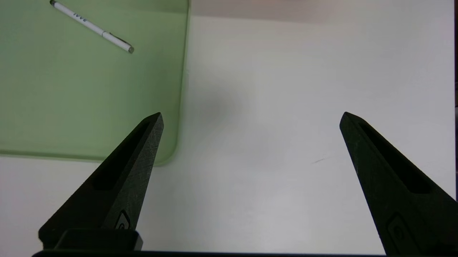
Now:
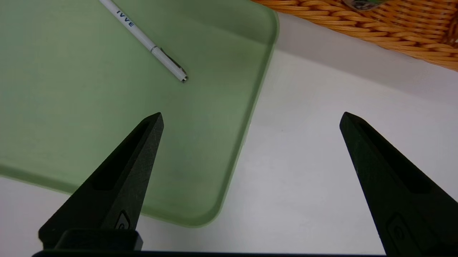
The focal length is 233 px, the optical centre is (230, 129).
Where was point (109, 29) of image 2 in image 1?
[68, 27]
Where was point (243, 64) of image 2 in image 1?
[172, 29]
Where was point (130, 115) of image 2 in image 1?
[92, 85]
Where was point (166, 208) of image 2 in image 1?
hidden
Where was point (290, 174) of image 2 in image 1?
[231, 104]
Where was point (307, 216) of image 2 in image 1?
[256, 137]
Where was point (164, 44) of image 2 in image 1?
[110, 28]
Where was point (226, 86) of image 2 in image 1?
[162, 47]
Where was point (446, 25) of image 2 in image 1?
out of view
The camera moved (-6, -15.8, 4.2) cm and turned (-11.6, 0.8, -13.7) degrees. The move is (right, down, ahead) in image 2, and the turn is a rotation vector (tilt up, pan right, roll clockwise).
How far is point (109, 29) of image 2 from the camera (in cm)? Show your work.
Match in image 1: (68, 27)
Lens distortion: small
Without the rotation = (68, 27) rotated by (11.6, -0.8, 13.7) degrees = (79, -81)
Parallax in y = -81 - 29 = -110 px
Pixels from centre = -81 - 129 = -210 px
Depth = (focal length · move down - pixels from centre · move ahead) / parallax = (233 · (-15.8) - (-210) · 4.2) / (-110) = (-3681.4 - (-882)) / (-110) = -2799.4 / (-110) = 25.4 cm
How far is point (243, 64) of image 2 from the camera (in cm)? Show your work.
Match in image 1: (172, 29)
Lens distortion: small
Without the rotation = (172, 29) rotated by (11.6, -0.8, 13.7) degrees = (196, -47)
Parallax in y = -47 - 64 = -111 px
Pixels from centre = -47 - 129 = -176 px
Depth = (focal length · move down - pixels from centre · move ahead) / parallax = (233 · (-15.8) - (-176) · 4.2) / (-111) = (-3681.4 - (-739.2)) / (-111) = -2942.2 / (-111) = 26.5 cm
